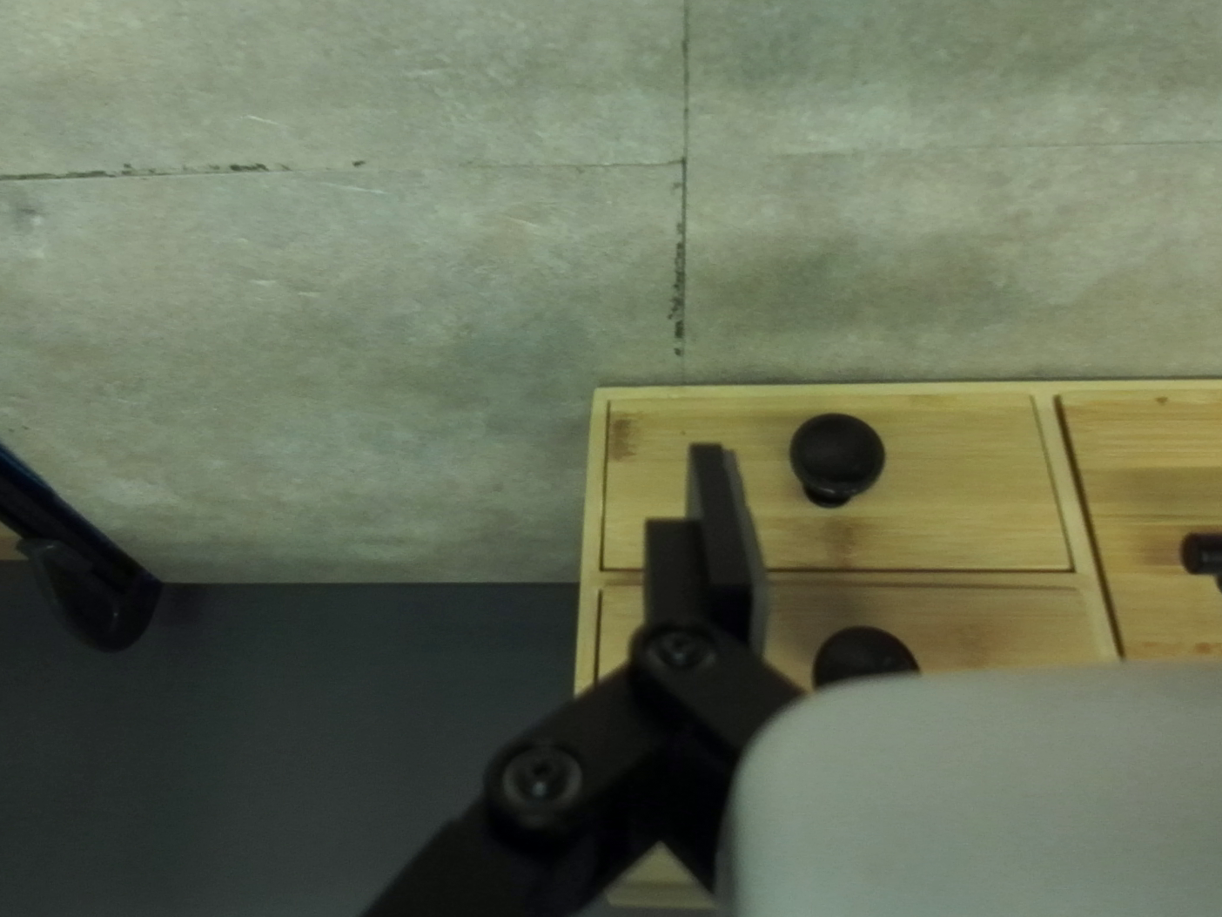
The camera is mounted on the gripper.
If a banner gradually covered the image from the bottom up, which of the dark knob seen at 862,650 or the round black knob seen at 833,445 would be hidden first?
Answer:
the dark knob
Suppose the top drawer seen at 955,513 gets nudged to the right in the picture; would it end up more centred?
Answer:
no
